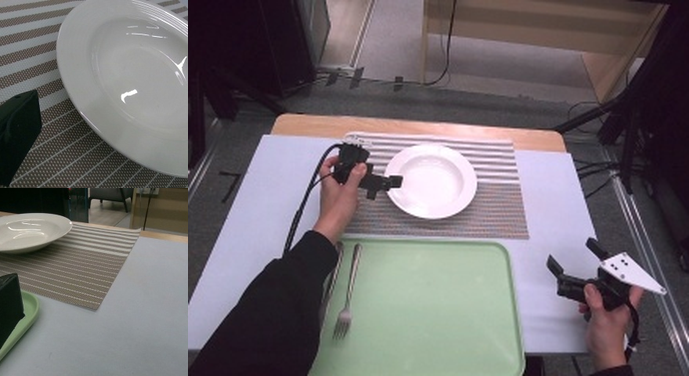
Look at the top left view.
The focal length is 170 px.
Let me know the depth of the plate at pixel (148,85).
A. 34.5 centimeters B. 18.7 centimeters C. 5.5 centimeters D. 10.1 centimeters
B
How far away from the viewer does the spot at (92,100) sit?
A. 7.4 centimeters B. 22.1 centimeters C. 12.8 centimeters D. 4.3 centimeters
C
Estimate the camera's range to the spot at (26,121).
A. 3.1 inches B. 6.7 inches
A
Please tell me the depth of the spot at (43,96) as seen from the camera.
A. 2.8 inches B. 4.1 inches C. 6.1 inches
C
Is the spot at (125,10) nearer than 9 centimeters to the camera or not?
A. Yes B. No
B
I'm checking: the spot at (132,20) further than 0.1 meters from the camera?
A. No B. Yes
B
